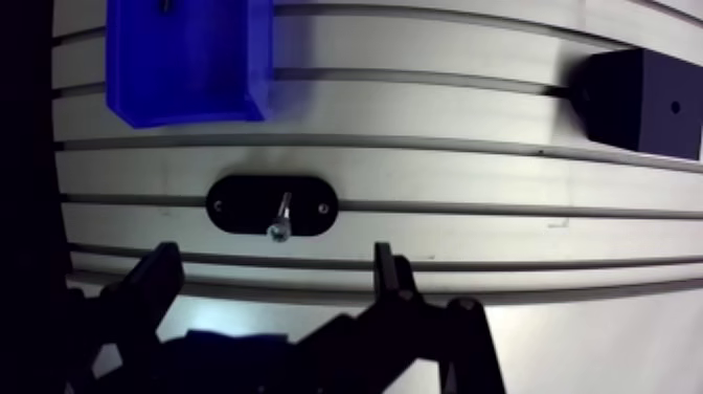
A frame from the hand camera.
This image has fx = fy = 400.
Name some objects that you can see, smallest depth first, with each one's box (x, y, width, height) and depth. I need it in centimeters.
black box: [569, 49, 134, 111]; 21.3 cm
silver metal bolt: [267, 192, 25, 50]; 26.4 cm
blue plastic bin: [106, 0, 167, 128]; 27.1 cm
black oval plate: [206, 175, 133, 62]; 29.8 cm

